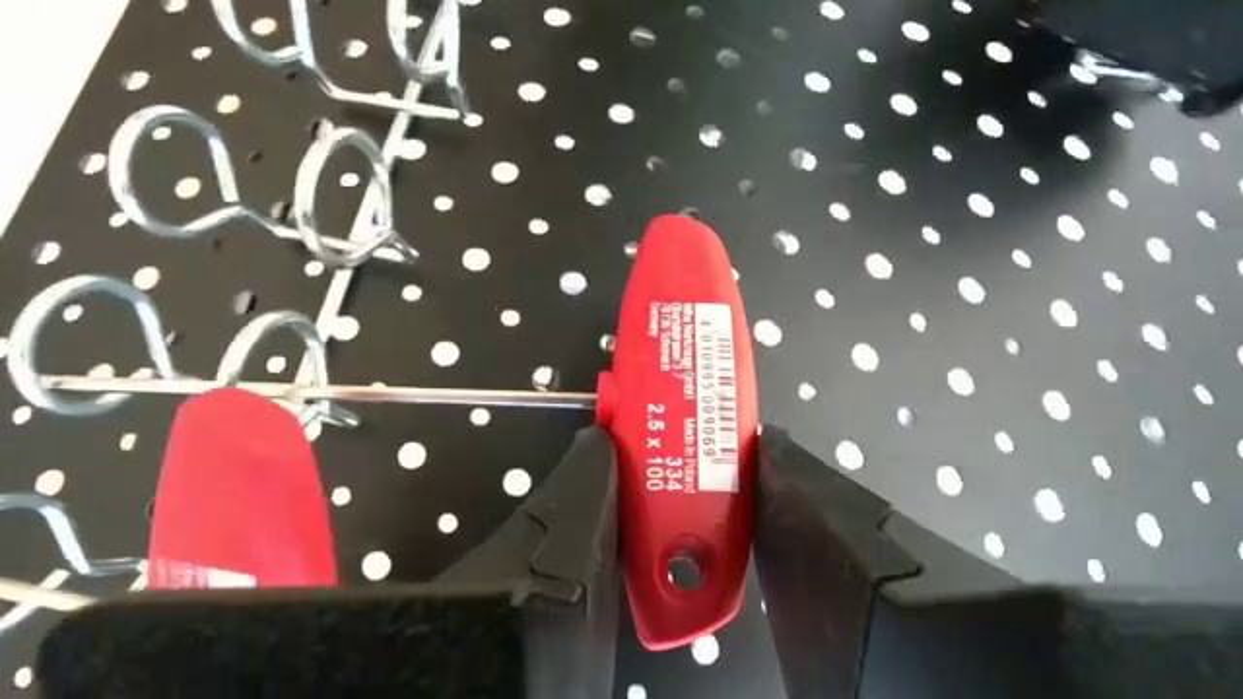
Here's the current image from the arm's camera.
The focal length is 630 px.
To grasp the red T-handle key, what opening width is needed? Answer in a sentence.
Answer:
The width of the red T-handle key is 23 mm.
what depth is the red T-handle key at
Answer in a sentence.
Answer:
Looking through the camera, the red T-handle key is about 96 mm away.
Can you estimate how long the red T-handle key is? Answer in a sentence.
Answer:
The span of the red T-handle key along its longest direction is 71 mm.
